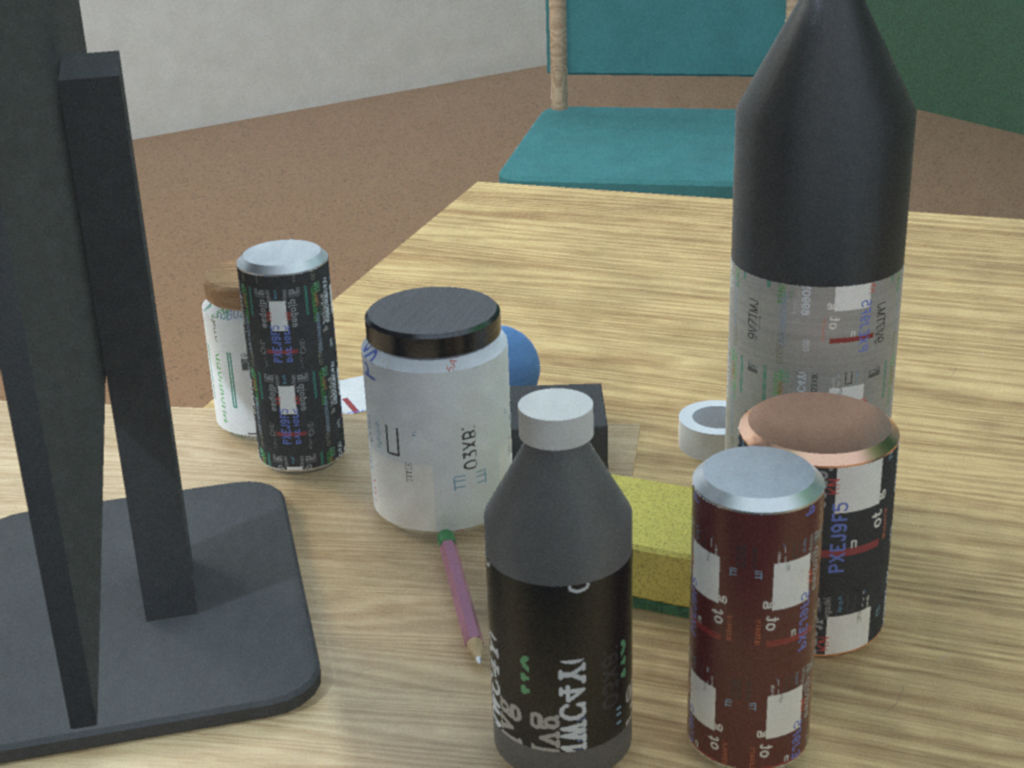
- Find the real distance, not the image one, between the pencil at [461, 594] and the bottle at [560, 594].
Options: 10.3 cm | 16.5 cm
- 16.5 cm
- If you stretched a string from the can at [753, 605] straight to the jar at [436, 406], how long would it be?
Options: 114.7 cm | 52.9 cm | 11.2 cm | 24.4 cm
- 24.4 cm
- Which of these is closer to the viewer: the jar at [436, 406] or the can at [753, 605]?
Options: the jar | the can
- the can
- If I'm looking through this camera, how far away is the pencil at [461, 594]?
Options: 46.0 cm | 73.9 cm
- 73.9 cm
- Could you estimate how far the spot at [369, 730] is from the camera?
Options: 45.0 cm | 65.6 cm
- 65.6 cm
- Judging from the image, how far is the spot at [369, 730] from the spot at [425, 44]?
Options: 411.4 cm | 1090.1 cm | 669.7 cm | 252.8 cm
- 411.4 cm
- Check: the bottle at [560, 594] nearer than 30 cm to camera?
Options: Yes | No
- No
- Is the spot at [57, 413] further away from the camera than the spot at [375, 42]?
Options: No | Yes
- No
